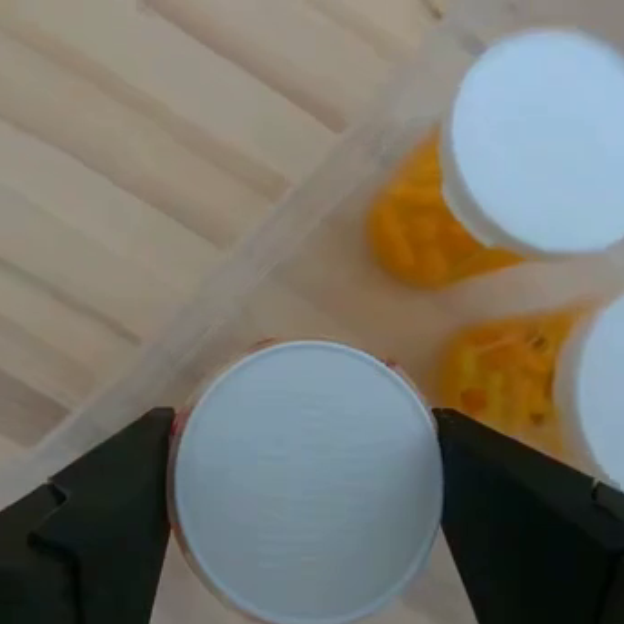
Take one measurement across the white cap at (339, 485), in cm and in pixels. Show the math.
True size: about 4.4 cm
Opposite edges: (171, 485), (441, 485)
Size in the image = 441 - 171 = 270 px
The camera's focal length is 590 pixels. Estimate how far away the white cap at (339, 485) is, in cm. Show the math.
Depth = focal length * true size / size in the image = 590 * 4.4 / 270 = 9.6 cm
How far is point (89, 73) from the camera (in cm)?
17.7
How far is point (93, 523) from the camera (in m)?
0.065
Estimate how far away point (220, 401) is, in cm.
9.3
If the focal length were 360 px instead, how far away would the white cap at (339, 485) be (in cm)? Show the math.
Depth = focal length * true size / size in the image = 360 * 4.4 / 270 = 5.9 cm
